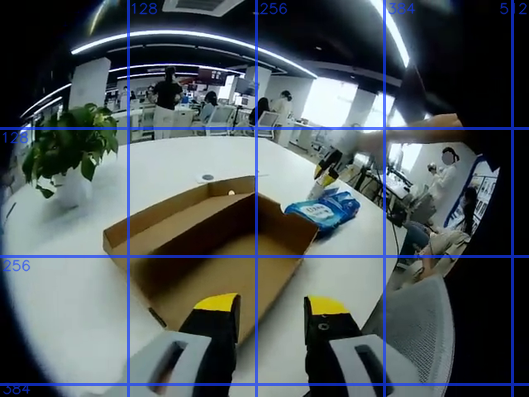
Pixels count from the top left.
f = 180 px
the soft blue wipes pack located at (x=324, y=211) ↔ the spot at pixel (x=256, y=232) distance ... 20 cm
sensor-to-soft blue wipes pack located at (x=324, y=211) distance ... 47 cm
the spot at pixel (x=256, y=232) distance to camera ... 39 cm
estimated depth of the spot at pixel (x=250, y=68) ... 407 cm
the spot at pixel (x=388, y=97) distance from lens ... 283 cm
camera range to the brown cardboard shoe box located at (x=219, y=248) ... 33 cm
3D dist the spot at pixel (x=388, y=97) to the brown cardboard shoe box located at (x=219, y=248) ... 489 cm
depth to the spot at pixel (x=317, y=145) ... 409 cm
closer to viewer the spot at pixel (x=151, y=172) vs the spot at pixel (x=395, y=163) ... the spot at pixel (x=151, y=172)
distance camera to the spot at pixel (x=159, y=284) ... 22 cm
